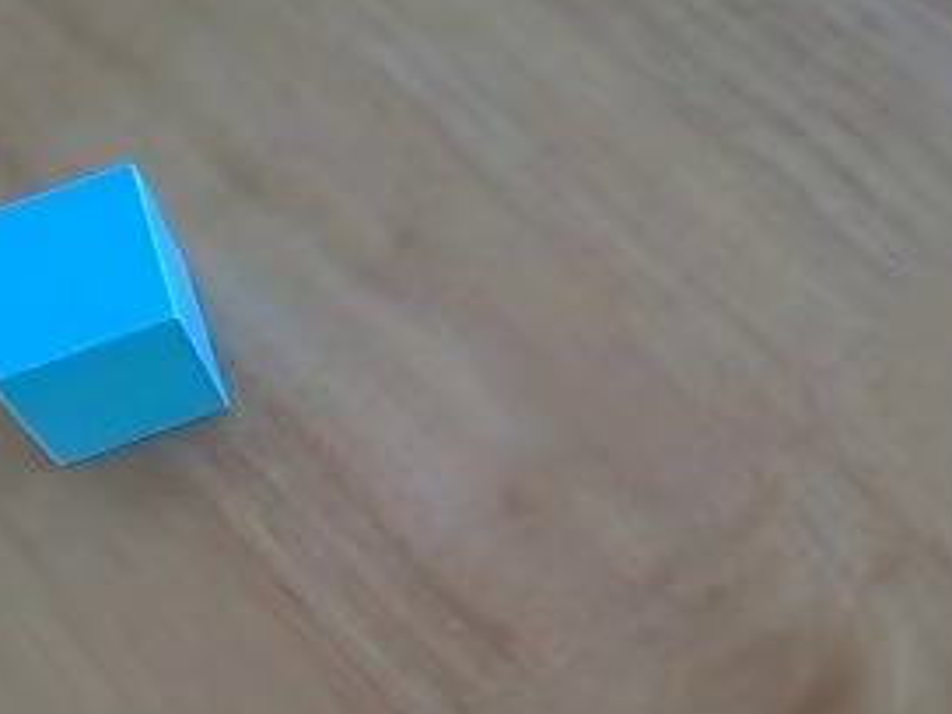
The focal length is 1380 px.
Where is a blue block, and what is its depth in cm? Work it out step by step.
Position in the image: (96, 344)
Edges: (40, 195), (128, 442)
Size in the image = sqrt((128 - 40)^2 + (442 - 195)^2) = 262 px
Physical size ≈ 4.1 cm
Distance = focal length * physical size / size in the image = 1380 * 4.1 / 262 = 21.6 cm
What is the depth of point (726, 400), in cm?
21.8
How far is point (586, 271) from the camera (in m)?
0.229
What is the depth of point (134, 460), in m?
0.227
